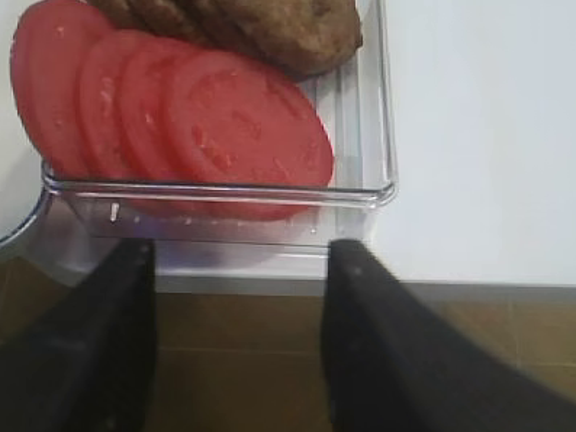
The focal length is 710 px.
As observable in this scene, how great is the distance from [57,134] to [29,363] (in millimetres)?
191

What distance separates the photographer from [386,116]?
12.26 inches

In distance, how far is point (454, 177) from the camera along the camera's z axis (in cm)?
32.3

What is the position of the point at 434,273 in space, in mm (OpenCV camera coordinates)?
(60, 23, 299)

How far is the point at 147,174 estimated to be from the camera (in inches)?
10.52

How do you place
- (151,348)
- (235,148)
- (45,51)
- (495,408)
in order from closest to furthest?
1. (495,408)
2. (151,348)
3. (45,51)
4. (235,148)

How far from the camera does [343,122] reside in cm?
33.4

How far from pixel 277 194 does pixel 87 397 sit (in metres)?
0.189

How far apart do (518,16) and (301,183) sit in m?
0.167

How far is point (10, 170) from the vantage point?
31.5cm

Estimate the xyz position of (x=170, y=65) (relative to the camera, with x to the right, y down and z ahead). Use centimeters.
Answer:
(-5.0, -6.3, 29.2)

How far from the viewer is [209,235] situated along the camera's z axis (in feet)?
0.957

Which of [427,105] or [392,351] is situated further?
[427,105]

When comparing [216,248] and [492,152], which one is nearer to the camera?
[216,248]

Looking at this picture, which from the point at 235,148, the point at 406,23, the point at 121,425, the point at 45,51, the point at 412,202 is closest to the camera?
the point at 121,425

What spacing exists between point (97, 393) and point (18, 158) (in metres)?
0.261

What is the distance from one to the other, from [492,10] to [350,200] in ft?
0.582

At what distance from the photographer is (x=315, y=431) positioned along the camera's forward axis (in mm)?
1062

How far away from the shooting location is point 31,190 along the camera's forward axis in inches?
12.16

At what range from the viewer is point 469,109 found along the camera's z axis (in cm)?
34.3

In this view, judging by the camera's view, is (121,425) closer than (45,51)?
Yes

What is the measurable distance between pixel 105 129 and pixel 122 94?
0.056 ft

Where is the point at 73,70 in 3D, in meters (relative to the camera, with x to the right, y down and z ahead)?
(-0.084, -0.057, 0.268)
